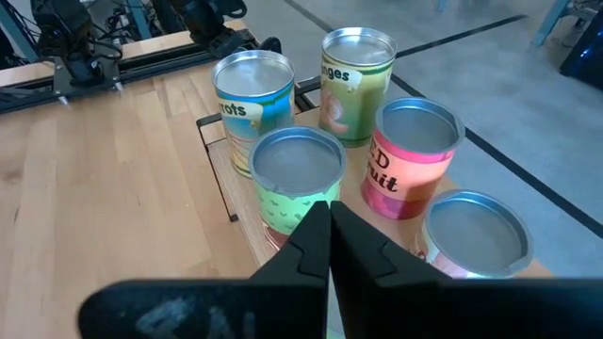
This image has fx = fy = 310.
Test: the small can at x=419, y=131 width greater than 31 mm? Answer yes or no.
yes
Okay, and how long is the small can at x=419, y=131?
102 mm
